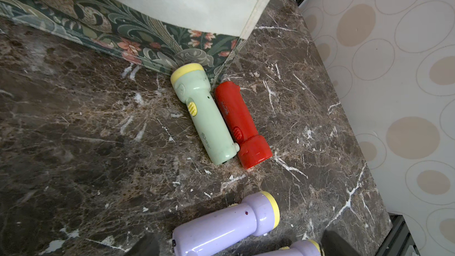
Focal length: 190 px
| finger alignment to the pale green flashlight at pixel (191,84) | 0.06 m left, 0.04 m up |
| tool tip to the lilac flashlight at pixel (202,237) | 0.10 m |
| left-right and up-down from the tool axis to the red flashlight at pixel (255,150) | 0.02 m right, 0.04 m down |
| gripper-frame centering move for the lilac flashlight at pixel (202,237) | 0.04 m left, 0.07 m down |
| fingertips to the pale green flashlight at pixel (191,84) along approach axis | 0.17 m |
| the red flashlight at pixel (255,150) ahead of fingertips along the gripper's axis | 0.15 m |
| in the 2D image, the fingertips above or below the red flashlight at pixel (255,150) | below |
